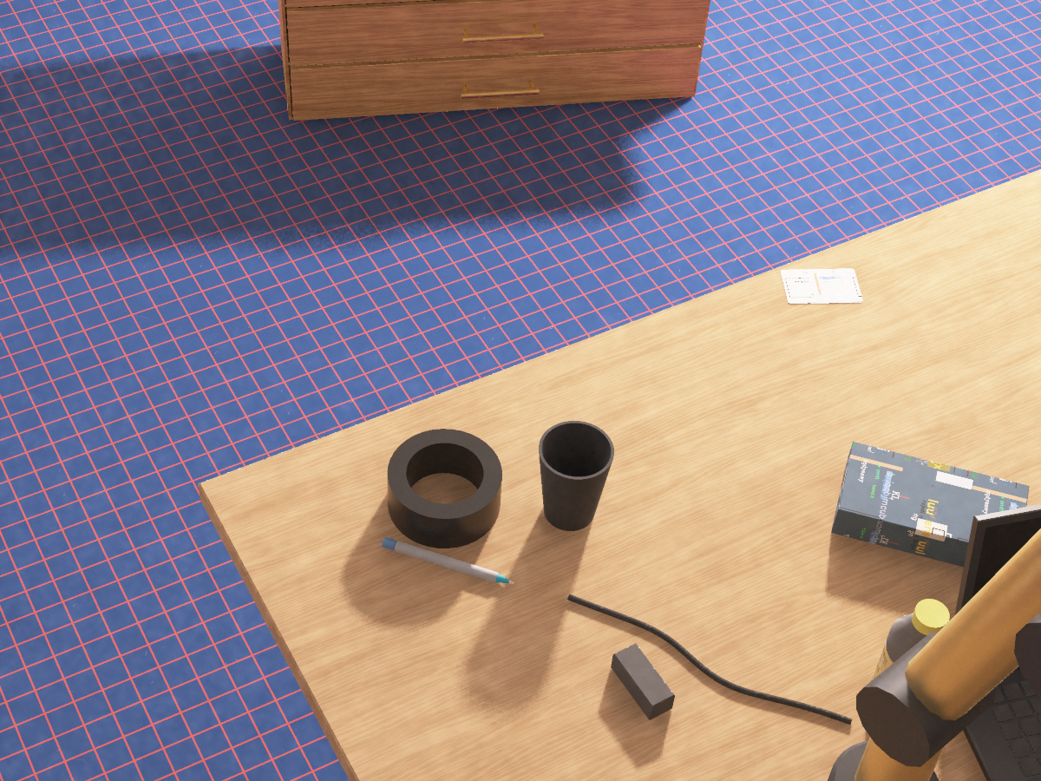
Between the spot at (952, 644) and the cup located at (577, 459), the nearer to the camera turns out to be the spot at (952, 644).
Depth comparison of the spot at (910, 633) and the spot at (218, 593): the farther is the spot at (218, 593).
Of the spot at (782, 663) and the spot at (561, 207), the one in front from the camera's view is the spot at (782, 663).
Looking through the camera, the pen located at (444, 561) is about 5.5 ft away.
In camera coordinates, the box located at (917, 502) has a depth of 5.6 ft.
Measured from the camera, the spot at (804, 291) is 6.4 ft away.
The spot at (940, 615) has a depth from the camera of 4.9 ft.
